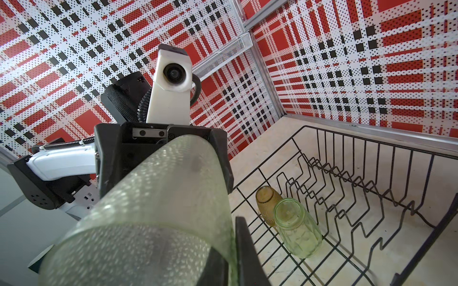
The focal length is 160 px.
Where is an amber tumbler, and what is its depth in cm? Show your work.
Location: (268, 197)
Edge pixels: (263, 218), (271, 187)
Apparent size = √((271 − 263)² + (218 − 187)²) = 32 px
Real size ≈ 7.7 cm
Distance from the camera = focal length × real size / apparent size = 160 × 7.7 / 32 = 38.5 cm
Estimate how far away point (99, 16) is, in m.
0.573
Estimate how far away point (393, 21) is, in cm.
36.5
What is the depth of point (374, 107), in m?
0.525
